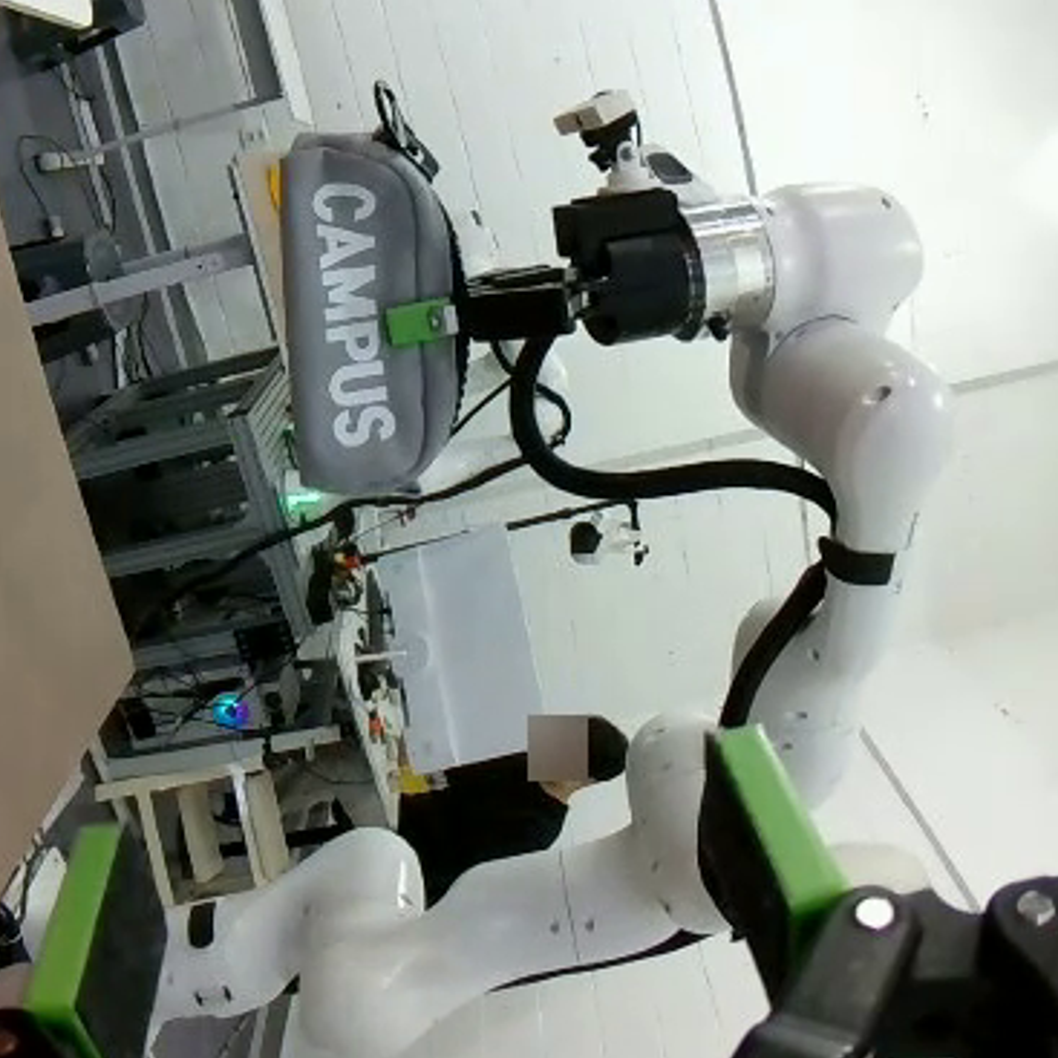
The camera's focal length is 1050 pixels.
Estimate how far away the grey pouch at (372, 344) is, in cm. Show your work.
Actual size ≈ 20.2 cm
Endpoints: (366, 137), (378, 492)
Size in the image = √((378 − 366)² + (492 − 137)²) = 355 px
Depth = focal length × actual size / size in the image = 1050 × 20.2 / 355 = 59.7 cm
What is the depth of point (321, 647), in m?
2.765
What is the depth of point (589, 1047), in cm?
269.6
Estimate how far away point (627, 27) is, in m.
3.476
